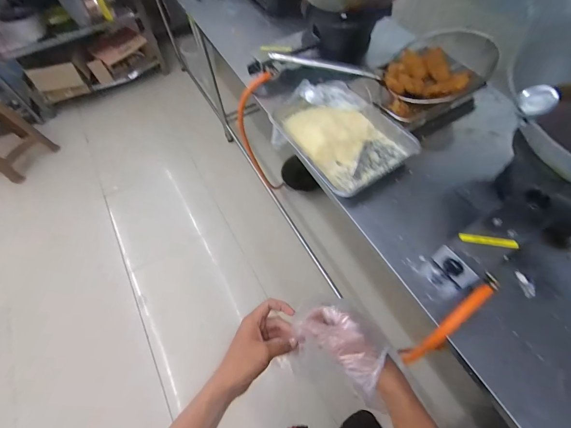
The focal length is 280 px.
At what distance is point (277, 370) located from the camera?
1.556 metres

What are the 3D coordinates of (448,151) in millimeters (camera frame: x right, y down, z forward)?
(553, -211, 967)

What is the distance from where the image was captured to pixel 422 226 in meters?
0.872

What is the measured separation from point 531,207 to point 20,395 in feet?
7.852

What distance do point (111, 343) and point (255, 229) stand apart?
1.143m

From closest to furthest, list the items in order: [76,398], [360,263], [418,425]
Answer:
[418,425] < [360,263] < [76,398]

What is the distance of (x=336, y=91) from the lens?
93.7 centimetres

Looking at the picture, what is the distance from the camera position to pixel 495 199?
717mm

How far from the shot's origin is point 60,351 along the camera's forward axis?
65.69 inches

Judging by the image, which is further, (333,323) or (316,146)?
(316,146)

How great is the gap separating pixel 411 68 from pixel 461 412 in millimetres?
1295

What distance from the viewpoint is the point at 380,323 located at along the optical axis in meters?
1.396

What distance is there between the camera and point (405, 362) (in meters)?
1.285

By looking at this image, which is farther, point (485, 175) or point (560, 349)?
point (485, 175)

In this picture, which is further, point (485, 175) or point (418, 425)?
point (485, 175)

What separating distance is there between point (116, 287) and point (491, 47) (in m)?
2.212

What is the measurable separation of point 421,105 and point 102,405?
7.510 feet

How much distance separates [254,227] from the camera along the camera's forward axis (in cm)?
184.2

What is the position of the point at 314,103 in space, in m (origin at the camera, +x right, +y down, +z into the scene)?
(0.096, -0.361, 0.931)

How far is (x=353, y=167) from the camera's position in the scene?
81.5 centimetres

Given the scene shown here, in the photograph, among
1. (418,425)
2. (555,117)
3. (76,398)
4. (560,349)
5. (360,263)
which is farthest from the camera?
(76,398)

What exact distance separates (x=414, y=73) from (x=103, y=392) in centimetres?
232.6

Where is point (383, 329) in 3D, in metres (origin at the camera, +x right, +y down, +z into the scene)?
(0.476, 0.563, 1.383)
